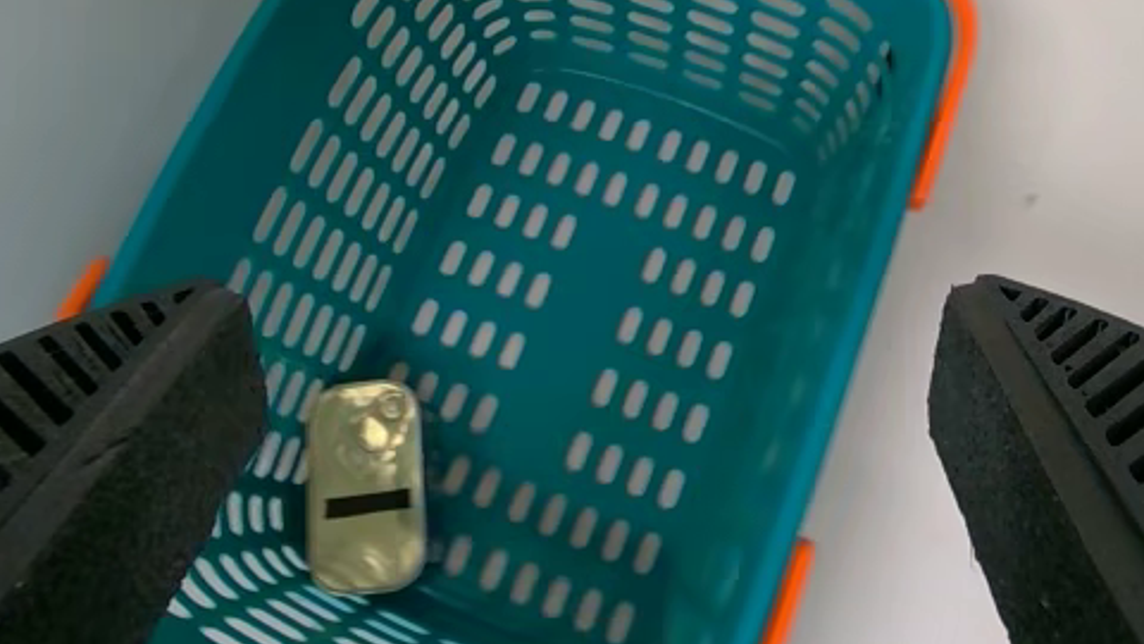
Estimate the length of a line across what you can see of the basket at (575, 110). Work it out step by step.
Real size ≈ 25.6 cm
Edge pixels: (143, 209), (829, 433)
Size in the image = √((829 - 143)² + (433 - 209)²) = 722 px
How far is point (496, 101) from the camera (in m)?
0.560
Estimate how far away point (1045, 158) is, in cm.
40.9
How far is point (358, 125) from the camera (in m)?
0.439
